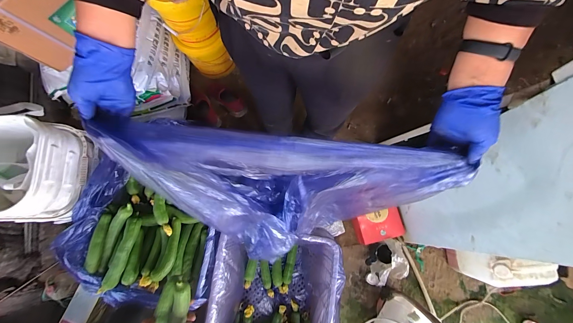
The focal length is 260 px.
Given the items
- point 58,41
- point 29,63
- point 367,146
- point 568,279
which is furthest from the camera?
point 568,279

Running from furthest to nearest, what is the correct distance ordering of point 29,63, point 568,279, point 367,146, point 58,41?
point 568,279
point 29,63
point 58,41
point 367,146

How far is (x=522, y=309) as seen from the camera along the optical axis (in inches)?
44.23

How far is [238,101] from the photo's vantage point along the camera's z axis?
1.29 m

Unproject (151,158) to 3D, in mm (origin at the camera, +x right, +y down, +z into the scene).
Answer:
(-206, -4, 391)

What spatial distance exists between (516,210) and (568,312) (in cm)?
111.4

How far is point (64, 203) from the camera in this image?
0.80m

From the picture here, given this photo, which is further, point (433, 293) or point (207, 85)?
point (207, 85)

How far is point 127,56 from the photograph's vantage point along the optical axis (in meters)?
0.37

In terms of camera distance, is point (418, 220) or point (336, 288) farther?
point (418, 220)

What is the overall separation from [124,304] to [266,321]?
1.772 feet

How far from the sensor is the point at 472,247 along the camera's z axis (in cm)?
71.7

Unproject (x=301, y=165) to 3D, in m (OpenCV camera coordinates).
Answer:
(0.025, 0.006, 0.418)

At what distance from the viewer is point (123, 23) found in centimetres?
34.9

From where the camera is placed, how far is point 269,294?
1.08m

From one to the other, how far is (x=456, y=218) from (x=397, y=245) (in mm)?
364

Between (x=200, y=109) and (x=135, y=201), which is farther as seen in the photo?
(x=200, y=109)

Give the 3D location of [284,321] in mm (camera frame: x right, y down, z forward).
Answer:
(-9, 648, 1041)

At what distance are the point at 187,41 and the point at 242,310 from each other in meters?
1.17

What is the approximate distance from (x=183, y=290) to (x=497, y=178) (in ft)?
2.63

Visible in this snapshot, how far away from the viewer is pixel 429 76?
4.357ft

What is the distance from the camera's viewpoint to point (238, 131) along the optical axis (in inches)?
16.08

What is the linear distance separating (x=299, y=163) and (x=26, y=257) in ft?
4.15
